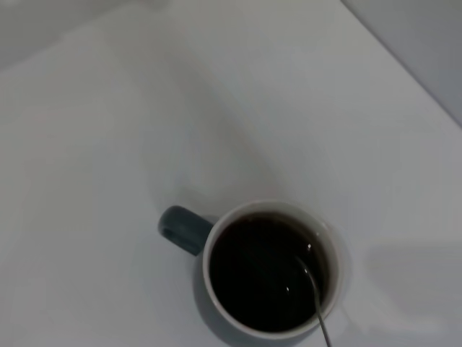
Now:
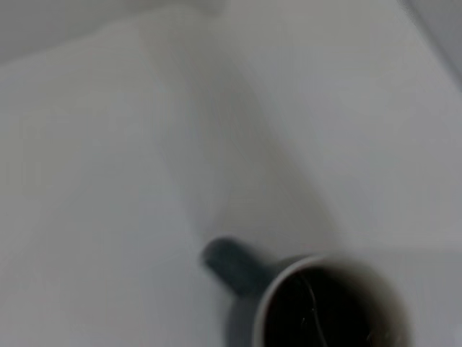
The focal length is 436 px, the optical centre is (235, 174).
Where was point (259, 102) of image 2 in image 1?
[208, 89]
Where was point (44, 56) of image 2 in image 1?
[11, 76]
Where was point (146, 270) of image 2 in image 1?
[121, 247]
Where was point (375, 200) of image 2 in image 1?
[320, 161]
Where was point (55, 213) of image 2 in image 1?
[36, 209]
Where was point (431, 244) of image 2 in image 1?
[375, 193]
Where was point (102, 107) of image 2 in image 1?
[67, 113]
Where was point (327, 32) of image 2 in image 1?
[263, 19]
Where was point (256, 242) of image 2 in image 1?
[217, 211]
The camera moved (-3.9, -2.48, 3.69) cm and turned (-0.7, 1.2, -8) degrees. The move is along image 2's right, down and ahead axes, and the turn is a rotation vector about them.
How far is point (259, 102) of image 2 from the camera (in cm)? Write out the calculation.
In image 1: (208, 89)
Lens distortion: small
Corrected for the turn = (208, 89) rotated by (0.7, -1.2, 8) degrees = (211, 80)
Parallax in x = 211 - 259 = -48 px
Pixels from centre = 211 - 235 = -24 px
Depth = (focal length * move right - pixels from centre * move ahead) / parallax = (436 * (-3.9) - (-24) * 3.69) / (-48) = (-1700.4 - (-88.56)) / (-48) = -1611.84 / (-48) = 33.6 cm
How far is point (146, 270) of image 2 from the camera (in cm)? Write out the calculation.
In image 1: (121, 247)
Lens distortion: small
Corrected for the turn = (121, 247) rotated by (0.7, -1.2, 8) degrees = (103, 225)
Parallax in y = 225 - 270 = -45 px
Pixels from centre = 225 - 174 = 51 px
Depth = (focal length * move down - pixels from centre * move ahead) / parallax = (436 * (-2.48) - 51 * 3.69) / (-45) = (-1081.28 - 188.19) / (-45) = -1269.47 / (-45) = 28.2 cm
